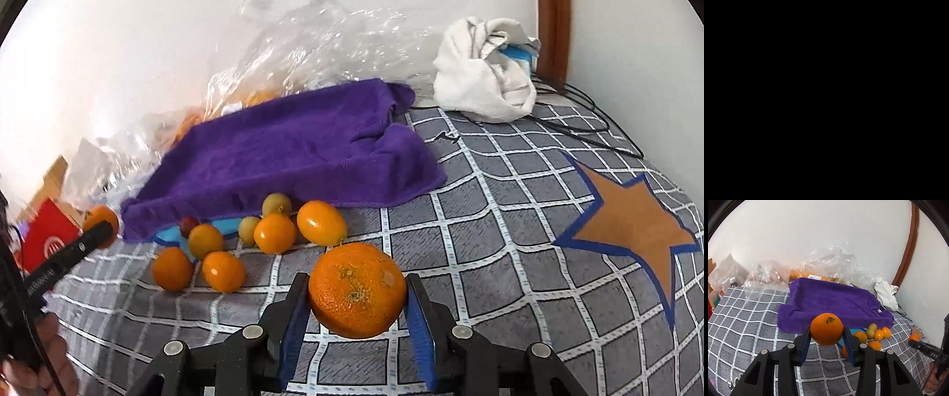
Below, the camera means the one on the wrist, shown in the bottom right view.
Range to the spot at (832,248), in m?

It's roughly 0.416m from the lens.

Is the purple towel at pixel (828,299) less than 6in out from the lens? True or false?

False.

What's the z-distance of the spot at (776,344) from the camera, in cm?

It's roughly 14.5cm from the lens.

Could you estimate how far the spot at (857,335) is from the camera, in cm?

Estimated at 19.3cm.

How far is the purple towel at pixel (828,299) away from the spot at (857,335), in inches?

Around 6.7in.

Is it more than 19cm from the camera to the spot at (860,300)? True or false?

True.

